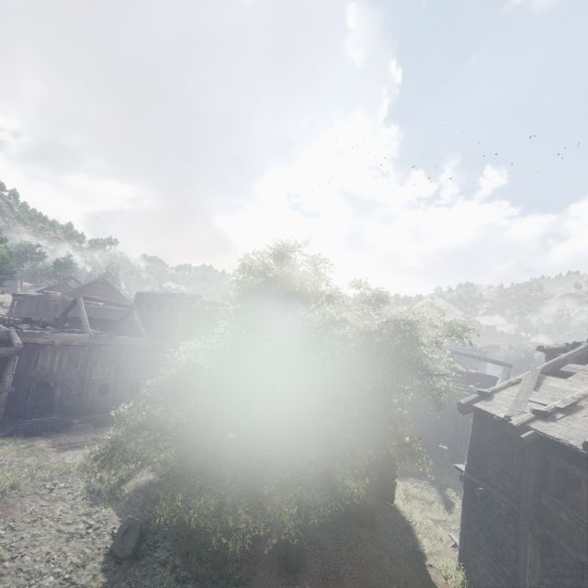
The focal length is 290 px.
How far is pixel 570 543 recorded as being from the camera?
816 cm

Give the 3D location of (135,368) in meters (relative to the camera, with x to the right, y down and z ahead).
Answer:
(-13.82, 6.53, 25.64)

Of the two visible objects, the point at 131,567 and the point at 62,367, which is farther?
the point at 62,367

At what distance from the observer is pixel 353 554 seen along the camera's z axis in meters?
11.8

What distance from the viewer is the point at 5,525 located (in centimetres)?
1009

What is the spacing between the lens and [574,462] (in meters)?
8.39

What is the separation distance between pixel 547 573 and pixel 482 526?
2.00m

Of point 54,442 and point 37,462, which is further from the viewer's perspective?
point 54,442

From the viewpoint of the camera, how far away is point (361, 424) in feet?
28.3

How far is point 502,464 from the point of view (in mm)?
10547

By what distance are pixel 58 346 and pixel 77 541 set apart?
15.7 meters

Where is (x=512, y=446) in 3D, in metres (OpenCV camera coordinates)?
(7.63, 5.32, 10.28)

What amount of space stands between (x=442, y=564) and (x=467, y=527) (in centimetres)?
177

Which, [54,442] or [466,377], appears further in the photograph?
[466,377]

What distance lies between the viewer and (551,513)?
8.75 m

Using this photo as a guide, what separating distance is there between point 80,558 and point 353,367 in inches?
420

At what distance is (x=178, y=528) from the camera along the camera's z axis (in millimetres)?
11281

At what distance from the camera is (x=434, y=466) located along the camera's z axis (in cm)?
2252

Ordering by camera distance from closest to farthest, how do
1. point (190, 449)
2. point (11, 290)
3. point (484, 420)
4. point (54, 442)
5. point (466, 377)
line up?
point (190, 449) → point (484, 420) → point (54, 442) → point (466, 377) → point (11, 290)

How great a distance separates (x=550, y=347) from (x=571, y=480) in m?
5.72

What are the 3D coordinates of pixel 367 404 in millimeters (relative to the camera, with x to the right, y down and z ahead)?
(2323, 3477, 9234)

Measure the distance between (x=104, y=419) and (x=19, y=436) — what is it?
4580 millimetres

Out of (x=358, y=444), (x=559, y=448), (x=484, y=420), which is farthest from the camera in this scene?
(x=484, y=420)
